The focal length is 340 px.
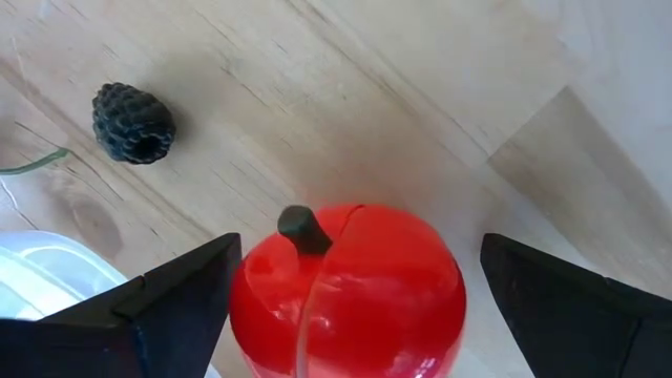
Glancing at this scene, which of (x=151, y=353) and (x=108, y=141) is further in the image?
(x=108, y=141)

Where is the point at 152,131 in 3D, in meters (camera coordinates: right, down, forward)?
(-0.058, -0.019, 0.105)

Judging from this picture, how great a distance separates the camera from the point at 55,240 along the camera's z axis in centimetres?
13.0

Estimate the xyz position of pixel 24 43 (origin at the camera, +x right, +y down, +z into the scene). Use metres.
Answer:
(-0.110, -0.052, 0.118)

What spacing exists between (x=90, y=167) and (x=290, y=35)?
89 millimetres

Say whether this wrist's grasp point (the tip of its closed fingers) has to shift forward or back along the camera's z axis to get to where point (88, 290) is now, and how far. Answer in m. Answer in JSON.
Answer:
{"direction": "forward", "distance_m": 0.021}

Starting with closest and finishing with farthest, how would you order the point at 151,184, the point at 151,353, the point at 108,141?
the point at 151,353
the point at 108,141
the point at 151,184

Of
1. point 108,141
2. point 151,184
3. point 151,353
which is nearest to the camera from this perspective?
point 151,353

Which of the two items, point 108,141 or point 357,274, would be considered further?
point 108,141

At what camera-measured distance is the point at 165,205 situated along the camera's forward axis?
12.3cm

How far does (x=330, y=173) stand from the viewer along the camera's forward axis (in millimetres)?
112

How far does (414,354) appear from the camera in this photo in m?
0.07

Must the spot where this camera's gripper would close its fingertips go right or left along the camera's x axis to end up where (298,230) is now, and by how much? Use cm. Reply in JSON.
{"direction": "left", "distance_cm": 1.9}

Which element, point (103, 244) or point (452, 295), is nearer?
point (452, 295)

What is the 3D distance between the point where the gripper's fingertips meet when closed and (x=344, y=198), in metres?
0.02

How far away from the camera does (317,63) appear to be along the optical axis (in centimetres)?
10.5

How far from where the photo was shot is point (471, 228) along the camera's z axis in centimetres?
10.9

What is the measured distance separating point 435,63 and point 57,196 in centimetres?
14.5

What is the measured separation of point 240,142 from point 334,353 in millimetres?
74

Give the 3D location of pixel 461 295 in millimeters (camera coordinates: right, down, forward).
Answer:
(30, 25, 82)

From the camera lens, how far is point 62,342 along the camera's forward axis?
0.04m

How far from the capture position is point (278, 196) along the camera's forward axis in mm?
116

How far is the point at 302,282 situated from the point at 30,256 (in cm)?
12.3

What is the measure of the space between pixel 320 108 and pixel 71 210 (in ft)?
0.34

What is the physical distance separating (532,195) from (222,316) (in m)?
0.10

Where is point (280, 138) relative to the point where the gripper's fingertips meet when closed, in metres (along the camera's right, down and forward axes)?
(-0.029, -0.037, 0.002)

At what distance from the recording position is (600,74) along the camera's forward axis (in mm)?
95
